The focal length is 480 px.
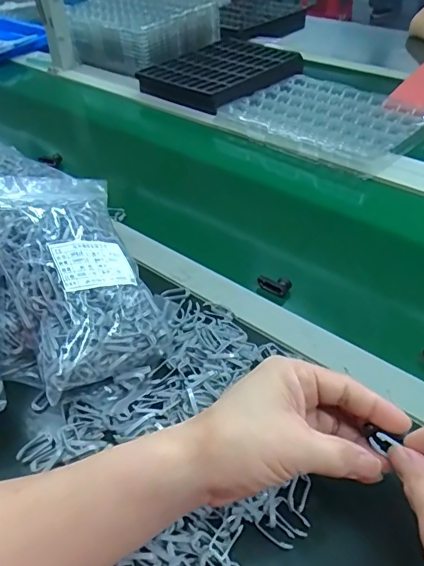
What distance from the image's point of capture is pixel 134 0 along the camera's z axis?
1.075m

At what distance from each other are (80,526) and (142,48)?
35.73 inches

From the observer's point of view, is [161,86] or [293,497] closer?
[293,497]

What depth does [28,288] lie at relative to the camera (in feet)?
1.298

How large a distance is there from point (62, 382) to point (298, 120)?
592 millimetres

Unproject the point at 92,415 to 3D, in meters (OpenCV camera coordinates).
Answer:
(-0.100, 0.111, 0.399)

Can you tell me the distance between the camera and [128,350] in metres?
0.409

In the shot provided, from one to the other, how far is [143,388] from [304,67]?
0.798 m

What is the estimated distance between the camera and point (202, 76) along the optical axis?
87.3 cm

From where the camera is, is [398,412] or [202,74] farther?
[202,74]

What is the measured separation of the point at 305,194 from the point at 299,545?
1.803 ft

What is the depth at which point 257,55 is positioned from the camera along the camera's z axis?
3.142 feet

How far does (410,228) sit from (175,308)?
0.415 m

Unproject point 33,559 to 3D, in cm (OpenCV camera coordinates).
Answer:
(-10.1, 15.6, 27.0)

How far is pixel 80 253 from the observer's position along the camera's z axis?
0.407m

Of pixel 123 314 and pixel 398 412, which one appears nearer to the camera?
pixel 398 412

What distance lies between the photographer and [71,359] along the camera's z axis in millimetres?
373

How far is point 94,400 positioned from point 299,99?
643 millimetres

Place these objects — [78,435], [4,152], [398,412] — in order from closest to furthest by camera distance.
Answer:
[398,412] → [78,435] → [4,152]

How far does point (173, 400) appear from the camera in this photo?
41.0cm

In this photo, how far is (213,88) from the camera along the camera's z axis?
0.833m

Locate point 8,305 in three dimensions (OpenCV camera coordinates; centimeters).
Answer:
(-18.8, 2.0, 43.3)

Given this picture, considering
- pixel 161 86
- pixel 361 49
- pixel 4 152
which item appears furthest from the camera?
pixel 361 49
